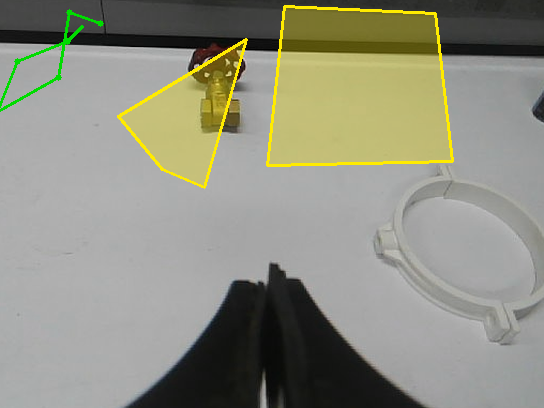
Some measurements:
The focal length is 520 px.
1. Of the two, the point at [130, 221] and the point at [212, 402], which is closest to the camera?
The point at [212, 402]
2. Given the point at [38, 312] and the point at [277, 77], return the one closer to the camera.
The point at [38, 312]
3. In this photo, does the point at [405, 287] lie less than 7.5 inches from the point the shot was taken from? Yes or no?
No
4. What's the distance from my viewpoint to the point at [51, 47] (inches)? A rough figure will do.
Approx. 20 inches
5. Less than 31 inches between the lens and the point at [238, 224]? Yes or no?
Yes
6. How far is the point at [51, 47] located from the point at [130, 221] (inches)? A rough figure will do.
Approx. 9 inches
